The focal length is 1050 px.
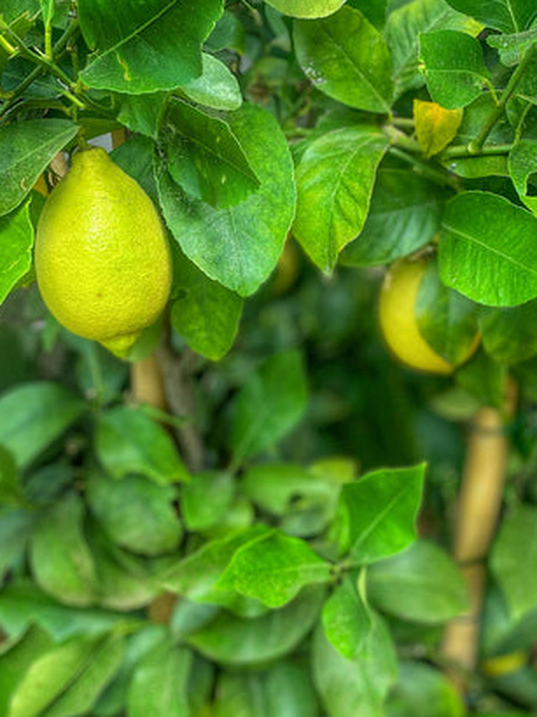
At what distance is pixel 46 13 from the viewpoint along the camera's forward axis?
0.39m

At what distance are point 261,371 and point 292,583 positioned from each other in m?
0.22

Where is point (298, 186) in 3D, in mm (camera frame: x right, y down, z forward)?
(13, -77, 462)

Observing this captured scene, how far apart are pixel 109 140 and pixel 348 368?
0.62 meters

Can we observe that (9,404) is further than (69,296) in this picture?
Yes

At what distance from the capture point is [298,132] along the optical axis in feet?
1.75

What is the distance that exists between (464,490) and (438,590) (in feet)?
0.53

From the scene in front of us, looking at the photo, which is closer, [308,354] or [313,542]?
[313,542]

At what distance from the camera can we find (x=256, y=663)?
28.9 inches

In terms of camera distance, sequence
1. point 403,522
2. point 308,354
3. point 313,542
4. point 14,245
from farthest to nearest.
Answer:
point 308,354 > point 313,542 > point 403,522 > point 14,245

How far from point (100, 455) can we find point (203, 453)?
86 mm

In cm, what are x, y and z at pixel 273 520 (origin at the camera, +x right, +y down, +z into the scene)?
(0, 11, 75)

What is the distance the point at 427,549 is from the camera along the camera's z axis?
0.76 metres

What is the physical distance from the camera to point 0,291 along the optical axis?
401 mm

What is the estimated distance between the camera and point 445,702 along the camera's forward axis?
80cm

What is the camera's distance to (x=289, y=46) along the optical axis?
0.58 m

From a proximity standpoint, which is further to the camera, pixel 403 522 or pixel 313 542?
pixel 313 542

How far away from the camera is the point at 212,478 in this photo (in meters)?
0.71

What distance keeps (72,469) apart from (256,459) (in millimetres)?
150

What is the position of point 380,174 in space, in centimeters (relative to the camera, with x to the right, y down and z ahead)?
(6, -9, 52)

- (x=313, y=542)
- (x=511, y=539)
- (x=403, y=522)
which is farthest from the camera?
(x=511, y=539)

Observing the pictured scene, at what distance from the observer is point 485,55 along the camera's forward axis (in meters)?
0.48

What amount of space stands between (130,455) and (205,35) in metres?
0.37
